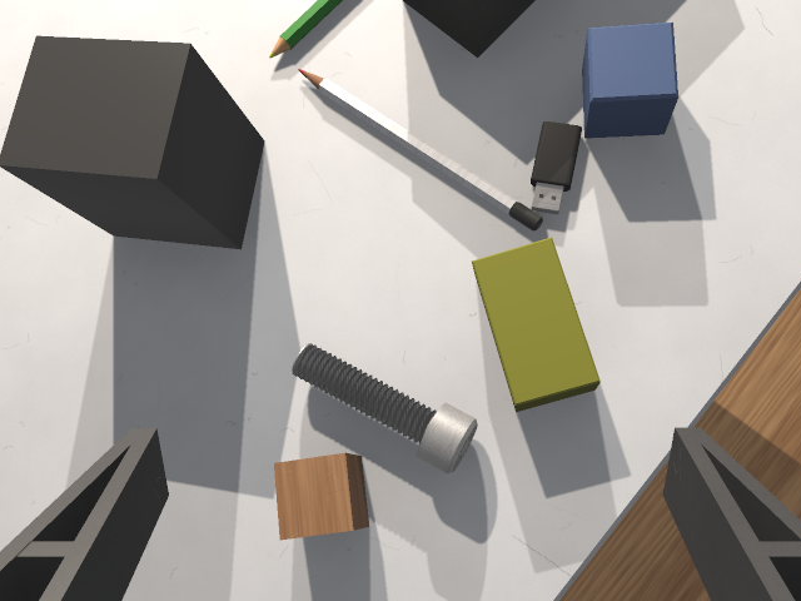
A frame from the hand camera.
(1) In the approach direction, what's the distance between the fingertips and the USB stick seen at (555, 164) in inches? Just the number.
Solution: 8.3
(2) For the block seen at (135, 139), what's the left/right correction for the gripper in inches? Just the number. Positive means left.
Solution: +4.1
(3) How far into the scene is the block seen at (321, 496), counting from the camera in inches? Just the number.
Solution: 11.1
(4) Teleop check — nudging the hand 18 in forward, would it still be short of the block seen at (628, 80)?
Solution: no
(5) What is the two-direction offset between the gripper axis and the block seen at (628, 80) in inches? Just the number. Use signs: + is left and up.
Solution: (-3.4, +1.4)
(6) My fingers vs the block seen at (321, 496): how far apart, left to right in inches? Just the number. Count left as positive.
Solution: +1.4
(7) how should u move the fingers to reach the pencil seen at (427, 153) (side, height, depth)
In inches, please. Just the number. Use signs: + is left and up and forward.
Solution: (-0.2, +0.0, +8.9)
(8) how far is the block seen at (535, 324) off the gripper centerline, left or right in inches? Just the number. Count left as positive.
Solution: -1.9
